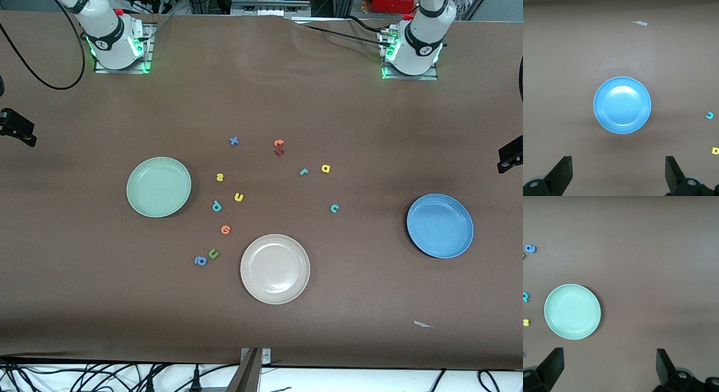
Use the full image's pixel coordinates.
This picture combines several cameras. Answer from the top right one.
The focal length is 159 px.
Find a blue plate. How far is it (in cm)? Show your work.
Position in the image: (621, 105)
Edge pixels: (593, 105), (651, 105)
Size in the image = 651 - 593 = 58 px
Physical size ~ 19.9 cm
Distance = focal length * physical size / size in the image = 159 * 19.9 / 58 = 54.6 cm
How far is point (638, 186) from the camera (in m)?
0.590
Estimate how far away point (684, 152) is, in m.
0.578
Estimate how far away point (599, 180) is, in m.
0.590
